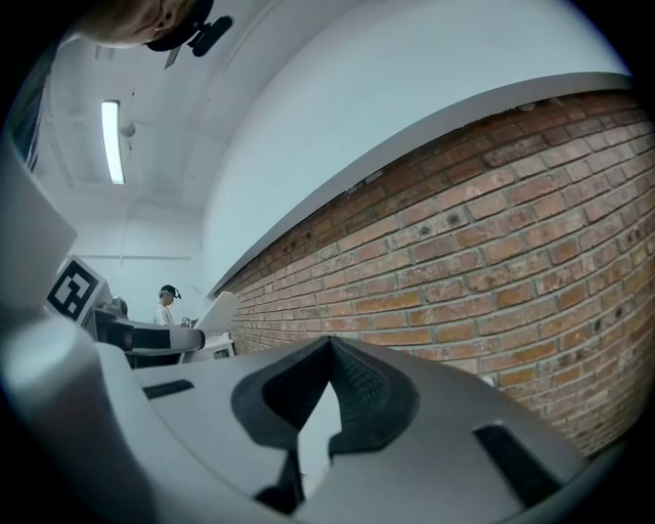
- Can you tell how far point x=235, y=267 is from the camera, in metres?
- 1.105m
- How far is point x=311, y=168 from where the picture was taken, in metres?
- 0.496m
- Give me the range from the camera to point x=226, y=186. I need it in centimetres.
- 132.5cm
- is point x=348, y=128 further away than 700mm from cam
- No
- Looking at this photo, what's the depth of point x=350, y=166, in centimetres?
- 40.6cm
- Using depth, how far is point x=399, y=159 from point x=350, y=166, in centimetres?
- 18.5cm
